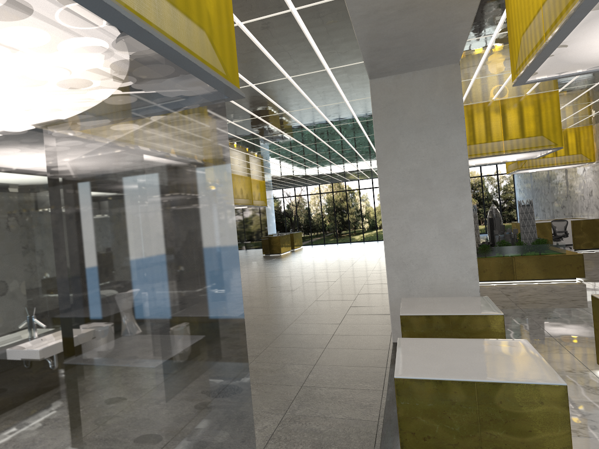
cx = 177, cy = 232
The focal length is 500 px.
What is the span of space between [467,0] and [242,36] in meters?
3.41

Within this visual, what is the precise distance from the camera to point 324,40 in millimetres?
9186

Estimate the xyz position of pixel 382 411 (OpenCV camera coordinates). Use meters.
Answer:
(2.72, 2.40, 6.66)

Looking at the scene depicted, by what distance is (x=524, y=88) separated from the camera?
47.8 ft

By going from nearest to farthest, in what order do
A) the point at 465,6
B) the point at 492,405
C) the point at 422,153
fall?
the point at 492,405
the point at 465,6
the point at 422,153

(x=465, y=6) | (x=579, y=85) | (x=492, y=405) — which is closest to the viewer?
(x=492, y=405)

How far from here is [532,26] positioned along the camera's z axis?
527 centimetres

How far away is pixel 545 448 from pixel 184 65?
4234 mm

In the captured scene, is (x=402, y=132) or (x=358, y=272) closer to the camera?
(x=402, y=132)

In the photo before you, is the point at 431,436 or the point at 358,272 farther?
the point at 358,272

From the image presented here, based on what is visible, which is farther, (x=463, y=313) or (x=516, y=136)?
(x=516, y=136)

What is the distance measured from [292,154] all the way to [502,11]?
632 inches

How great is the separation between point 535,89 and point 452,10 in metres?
10.5

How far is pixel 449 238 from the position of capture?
31.7ft

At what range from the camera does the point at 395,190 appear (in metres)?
10.0

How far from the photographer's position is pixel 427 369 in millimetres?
4679

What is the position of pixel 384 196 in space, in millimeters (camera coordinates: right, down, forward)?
(4177, -718, 10126)

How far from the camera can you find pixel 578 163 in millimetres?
23793

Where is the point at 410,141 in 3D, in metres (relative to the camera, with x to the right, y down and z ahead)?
(4.60, -1.80, 9.88)

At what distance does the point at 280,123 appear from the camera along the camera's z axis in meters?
16.6

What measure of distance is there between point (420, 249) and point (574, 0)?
649cm

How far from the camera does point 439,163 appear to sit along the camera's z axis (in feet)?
31.8

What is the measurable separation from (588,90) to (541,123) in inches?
79.2
